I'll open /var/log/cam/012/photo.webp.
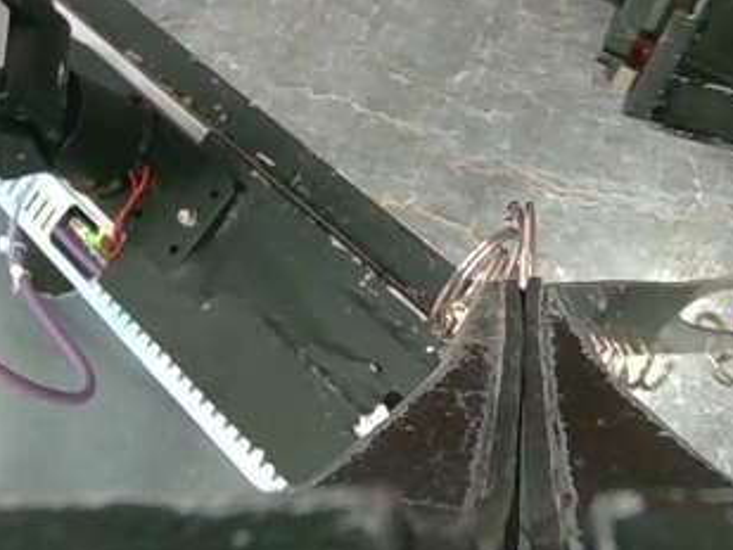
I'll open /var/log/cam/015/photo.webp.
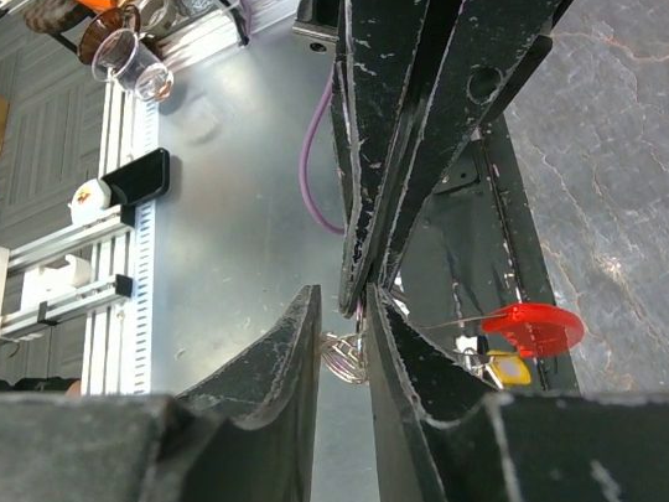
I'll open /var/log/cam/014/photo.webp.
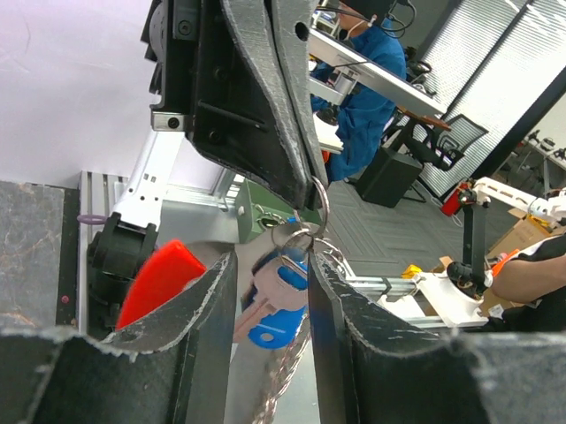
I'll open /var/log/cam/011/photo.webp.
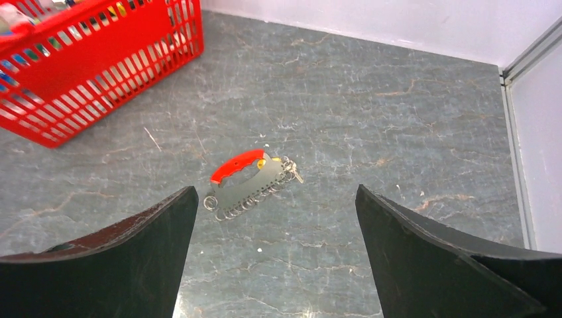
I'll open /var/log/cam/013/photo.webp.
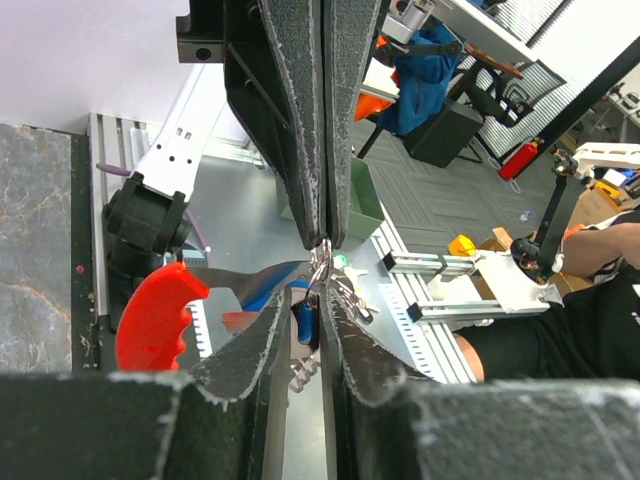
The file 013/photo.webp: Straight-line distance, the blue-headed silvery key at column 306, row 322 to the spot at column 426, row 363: 24.9 inches.
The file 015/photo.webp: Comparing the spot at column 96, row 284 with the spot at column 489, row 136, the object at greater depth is the spot at column 96, row 284.
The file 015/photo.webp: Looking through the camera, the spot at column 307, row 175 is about 26.3 inches away.
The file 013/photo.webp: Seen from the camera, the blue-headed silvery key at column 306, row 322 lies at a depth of 5.4 inches.
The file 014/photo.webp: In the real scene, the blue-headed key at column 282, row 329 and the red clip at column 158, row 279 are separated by 2.3 inches, point to point.
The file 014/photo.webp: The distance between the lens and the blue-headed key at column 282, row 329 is 6.4 inches.
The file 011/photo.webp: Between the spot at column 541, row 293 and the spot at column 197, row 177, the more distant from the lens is the spot at column 197, row 177.
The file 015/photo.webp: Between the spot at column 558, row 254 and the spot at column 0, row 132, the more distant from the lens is the spot at column 0, row 132.
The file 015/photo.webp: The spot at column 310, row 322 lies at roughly 4.6 inches from the camera.
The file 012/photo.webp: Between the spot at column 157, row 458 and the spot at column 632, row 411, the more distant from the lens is the spot at column 157, row 458.
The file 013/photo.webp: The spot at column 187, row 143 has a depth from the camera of 18.2 inches.
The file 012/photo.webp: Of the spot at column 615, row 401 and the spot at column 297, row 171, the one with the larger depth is the spot at column 297, row 171.
